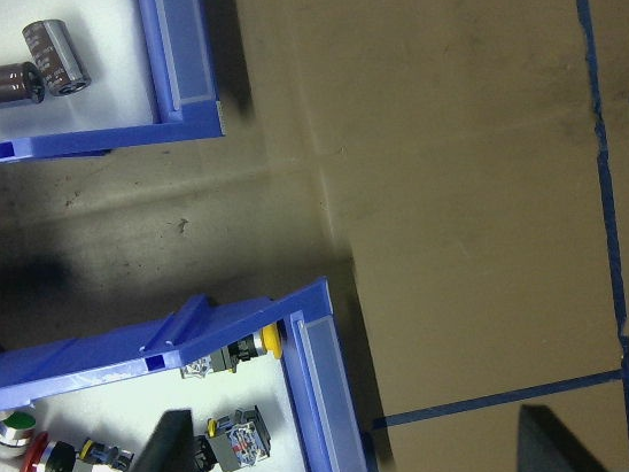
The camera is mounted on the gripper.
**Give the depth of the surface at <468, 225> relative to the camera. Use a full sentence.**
The range from the camera to the surface at <468, 225> is 44.6 cm.

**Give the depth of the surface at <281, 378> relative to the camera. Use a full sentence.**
The range from the camera to the surface at <281, 378> is 44.7 cm.

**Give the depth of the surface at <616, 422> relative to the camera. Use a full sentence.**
The range from the camera to the surface at <616, 422> is 47.8 cm.

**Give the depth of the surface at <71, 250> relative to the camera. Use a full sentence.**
The range from the camera to the surface at <71, 250> is 44.4 cm.

